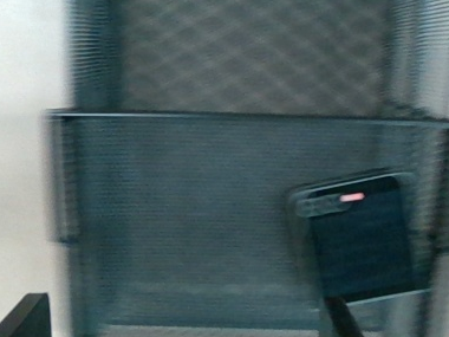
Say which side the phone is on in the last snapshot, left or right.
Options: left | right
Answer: right
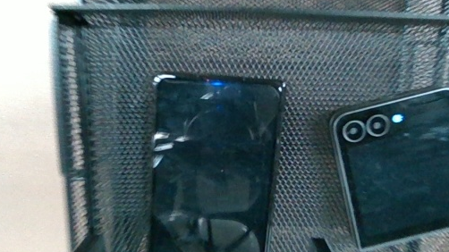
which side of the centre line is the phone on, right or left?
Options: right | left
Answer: right
